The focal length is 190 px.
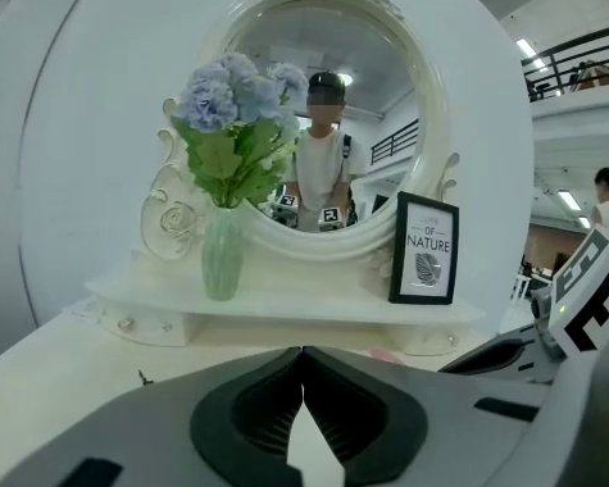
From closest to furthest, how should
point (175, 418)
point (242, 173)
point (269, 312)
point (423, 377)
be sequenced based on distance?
point (175, 418) < point (423, 377) < point (242, 173) < point (269, 312)

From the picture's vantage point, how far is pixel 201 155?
0.173m

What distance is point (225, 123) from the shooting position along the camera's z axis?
0.466ft

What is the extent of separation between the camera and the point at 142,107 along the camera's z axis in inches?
11.08

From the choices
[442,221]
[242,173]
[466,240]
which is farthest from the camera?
[466,240]

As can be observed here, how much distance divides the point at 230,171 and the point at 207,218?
160 millimetres

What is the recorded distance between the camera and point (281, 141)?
21.9 cm

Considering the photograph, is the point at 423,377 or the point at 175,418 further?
the point at 423,377

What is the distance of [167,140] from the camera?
28.8 cm

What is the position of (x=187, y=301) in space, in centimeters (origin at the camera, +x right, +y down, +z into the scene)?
(-16.0, 7.9, 23.3)

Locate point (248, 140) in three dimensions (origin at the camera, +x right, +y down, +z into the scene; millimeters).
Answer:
(-58, -110, 188)

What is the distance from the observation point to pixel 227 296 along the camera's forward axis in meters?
0.251

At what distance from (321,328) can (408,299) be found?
179mm

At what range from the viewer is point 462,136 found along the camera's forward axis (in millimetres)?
364

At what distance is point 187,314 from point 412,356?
398 millimetres

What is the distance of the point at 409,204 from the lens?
1.104ft

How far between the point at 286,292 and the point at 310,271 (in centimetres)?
7.0

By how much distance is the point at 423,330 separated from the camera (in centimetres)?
29.8

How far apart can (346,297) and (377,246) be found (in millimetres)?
117

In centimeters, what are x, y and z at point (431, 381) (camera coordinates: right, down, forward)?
(4.9, 5.1, 5.6)

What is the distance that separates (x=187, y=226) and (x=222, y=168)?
0.176 meters

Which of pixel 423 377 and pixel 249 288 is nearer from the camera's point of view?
pixel 423 377

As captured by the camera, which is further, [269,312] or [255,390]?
[269,312]
